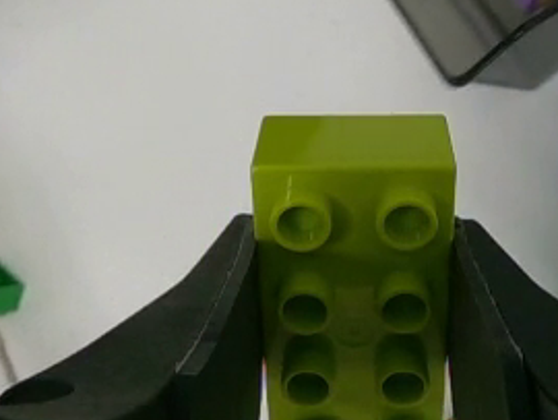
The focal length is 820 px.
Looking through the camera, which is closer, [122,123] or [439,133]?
[439,133]

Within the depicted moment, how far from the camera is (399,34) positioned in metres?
0.355

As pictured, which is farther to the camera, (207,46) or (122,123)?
(122,123)

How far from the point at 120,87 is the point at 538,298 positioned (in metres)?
0.404

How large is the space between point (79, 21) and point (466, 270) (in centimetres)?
43.2

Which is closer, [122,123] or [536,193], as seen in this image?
[536,193]

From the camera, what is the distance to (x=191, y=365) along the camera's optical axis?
0.086m

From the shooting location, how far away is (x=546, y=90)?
312 mm

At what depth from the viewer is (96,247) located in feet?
1.612

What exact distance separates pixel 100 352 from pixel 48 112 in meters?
0.454

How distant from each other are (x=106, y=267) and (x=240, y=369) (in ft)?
1.274

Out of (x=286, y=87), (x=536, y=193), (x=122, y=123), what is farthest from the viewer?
(x=122, y=123)

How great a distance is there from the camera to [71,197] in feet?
1.660

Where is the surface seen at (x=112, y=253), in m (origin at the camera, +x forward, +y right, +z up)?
(0.482, -0.093, -0.023)

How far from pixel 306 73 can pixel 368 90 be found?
0.037 m

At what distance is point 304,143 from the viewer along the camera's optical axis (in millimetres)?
133

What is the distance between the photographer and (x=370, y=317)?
0.139 m

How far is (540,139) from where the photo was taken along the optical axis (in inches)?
12.39

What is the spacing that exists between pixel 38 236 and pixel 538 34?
0.360 meters

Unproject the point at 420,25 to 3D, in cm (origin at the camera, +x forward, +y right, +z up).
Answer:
(28.0, 5.0, 6.5)

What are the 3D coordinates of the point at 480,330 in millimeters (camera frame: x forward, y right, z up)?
(99, 25, -15)

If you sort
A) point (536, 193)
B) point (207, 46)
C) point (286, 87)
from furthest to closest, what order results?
point (207, 46) > point (286, 87) > point (536, 193)

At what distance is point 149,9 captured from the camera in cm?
46.0
